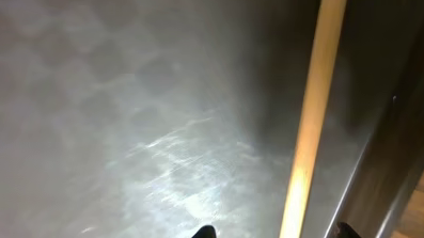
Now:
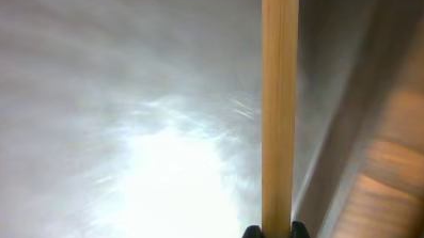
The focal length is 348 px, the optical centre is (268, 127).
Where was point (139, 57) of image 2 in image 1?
[128, 92]
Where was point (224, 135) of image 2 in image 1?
[229, 183]
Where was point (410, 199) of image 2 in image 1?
out of view
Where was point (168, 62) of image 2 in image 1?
[162, 99]
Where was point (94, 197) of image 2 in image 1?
out of view
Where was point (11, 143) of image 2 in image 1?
out of view
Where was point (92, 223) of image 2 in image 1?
out of view
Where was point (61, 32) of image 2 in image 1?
[36, 63]
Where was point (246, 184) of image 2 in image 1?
out of view
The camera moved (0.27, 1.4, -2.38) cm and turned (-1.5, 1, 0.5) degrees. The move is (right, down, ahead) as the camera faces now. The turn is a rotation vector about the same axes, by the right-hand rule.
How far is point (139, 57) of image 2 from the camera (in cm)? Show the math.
Match in image 1: (128, 92)
Lens distortion: small
With the camera's turn undone = (128, 92) rotated by (1.5, -1, -0.5) degrees = (120, 84)
Parallax in y = 84 - 57 = 27 px
Pixels from centre = 84 - 127 = -43 px
Depth = (focal length × move down - pixels from centre × move ahead) / parallax = (348 × 1.4 - (-43) × (-2.38)) / 27 = (487.2 - 102.34) / 27 = 384.86 / 27 = 14.3 cm
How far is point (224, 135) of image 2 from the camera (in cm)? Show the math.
Match in image 1: (229, 183)
Lens distortion: small
With the camera's turn undone = (229, 183) rotated by (1.5, -1, -0.5) degrees = (223, 174)
Parallax in y = 174 - 135 = 39 px
Pixels from centre = 174 - 127 = 47 px
Depth = (focal length × move down - pixels from centre × move ahead) / parallax = (348 × 1.4 - 47 × (-2.38)) / 39 = (487.2 - (-111.86)) / 39 = 599.06 / 39 = 15.4 cm
